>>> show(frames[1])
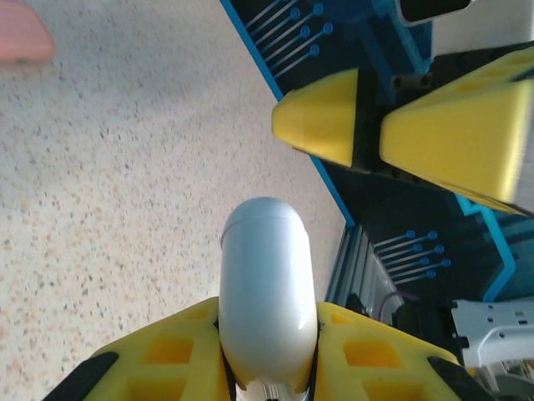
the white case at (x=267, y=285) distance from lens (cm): 6.2
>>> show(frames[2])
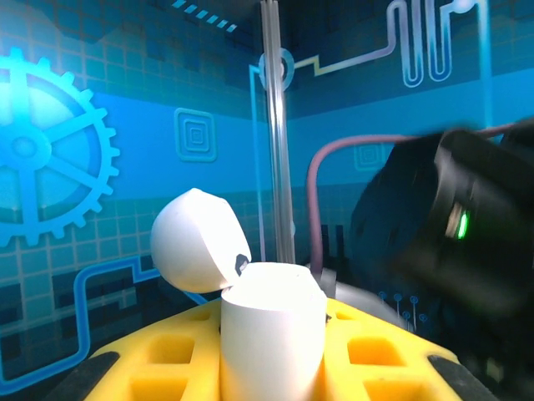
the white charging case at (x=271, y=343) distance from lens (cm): 5.6
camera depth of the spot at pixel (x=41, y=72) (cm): 50.0
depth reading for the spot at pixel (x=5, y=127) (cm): 46.3
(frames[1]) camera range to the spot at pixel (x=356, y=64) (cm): 59.4
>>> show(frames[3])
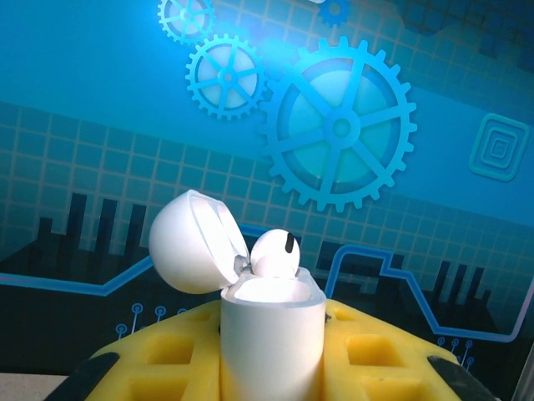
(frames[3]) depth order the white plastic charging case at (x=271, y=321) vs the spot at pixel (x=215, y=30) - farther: spot at pixel (x=215, y=30)
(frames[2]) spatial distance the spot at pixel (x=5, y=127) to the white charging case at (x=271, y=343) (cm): 56.9
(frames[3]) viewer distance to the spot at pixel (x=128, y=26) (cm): 45.8
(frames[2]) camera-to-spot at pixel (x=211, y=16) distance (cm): 77.5
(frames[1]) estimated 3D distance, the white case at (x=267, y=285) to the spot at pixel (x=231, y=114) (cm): 41.8
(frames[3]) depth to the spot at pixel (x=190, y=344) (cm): 6.6
